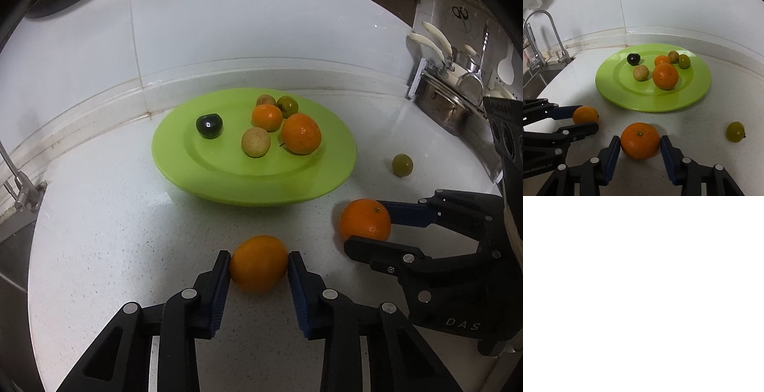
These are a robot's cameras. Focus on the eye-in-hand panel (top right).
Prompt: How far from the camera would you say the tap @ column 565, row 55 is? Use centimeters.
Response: approx. 32.8 cm

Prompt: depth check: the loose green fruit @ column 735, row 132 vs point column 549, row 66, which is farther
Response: point column 549, row 66

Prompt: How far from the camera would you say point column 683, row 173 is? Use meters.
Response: approx. 0.061 m

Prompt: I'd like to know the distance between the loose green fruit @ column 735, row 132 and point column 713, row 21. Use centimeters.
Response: approx. 27.3 cm

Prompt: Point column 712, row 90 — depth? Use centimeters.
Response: approx. 18.0 cm

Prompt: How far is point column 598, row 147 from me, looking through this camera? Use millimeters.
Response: approx. 127 mm

